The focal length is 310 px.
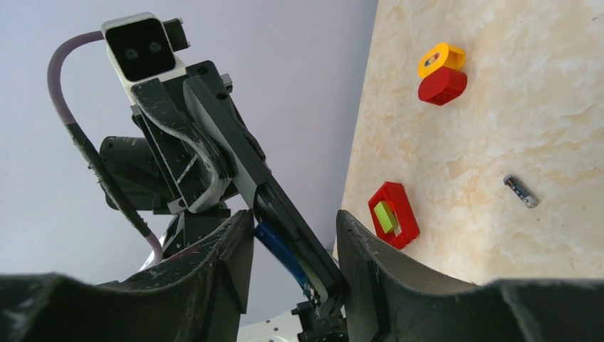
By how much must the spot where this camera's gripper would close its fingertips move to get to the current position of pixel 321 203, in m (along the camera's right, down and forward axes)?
(0.053, 0.057, 0.639)

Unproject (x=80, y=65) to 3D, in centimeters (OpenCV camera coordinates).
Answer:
(-43.9, -21.2, 60.2)

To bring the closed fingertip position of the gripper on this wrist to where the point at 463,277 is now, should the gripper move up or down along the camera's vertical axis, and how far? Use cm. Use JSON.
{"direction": "down", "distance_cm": 11.0}

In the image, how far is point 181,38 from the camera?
0.830 feet

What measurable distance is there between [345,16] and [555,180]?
0.618 metres

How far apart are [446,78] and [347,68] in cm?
38.5

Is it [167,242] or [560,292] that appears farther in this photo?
[167,242]

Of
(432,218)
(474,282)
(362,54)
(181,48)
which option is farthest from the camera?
(362,54)

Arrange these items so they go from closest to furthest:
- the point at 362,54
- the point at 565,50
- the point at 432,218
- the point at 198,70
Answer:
the point at 198,70, the point at 565,50, the point at 432,218, the point at 362,54

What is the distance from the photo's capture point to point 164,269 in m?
0.078

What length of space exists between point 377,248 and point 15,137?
0.760m

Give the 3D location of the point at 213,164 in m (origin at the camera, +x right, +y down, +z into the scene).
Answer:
(-0.043, -0.004, 0.150)

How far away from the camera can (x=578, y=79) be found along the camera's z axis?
293 mm

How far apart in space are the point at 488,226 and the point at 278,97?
20.46 inches

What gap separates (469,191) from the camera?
393mm

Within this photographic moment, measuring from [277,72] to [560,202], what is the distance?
0.590 m

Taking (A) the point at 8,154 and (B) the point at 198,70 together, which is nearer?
(B) the point at 198,70

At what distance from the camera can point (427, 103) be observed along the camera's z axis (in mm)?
497

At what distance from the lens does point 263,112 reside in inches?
28.39

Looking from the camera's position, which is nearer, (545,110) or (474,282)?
(545,110)

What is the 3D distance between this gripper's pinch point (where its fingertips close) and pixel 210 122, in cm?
6.7

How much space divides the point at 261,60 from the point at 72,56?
37.4 cm

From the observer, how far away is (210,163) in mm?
152

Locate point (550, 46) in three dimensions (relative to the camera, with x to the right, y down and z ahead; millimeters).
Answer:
(263, -134, 322)

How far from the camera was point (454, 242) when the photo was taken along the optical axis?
40.3cm

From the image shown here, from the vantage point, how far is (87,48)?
23.69 inches

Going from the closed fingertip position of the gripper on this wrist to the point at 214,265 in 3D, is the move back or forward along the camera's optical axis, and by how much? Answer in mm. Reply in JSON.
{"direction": "back", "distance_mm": 66}
